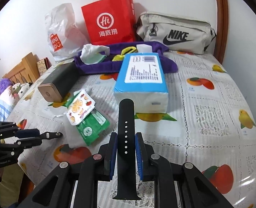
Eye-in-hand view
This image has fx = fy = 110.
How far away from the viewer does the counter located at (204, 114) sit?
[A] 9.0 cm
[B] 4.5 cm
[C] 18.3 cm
C
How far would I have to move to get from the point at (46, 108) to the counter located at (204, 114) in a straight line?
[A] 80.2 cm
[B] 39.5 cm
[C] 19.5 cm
B
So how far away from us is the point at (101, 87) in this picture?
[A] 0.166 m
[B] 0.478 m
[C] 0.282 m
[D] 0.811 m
C
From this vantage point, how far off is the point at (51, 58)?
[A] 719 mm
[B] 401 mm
A
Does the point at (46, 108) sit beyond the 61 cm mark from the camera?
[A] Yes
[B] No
B
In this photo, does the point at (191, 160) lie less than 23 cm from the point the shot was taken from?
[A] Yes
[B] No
A
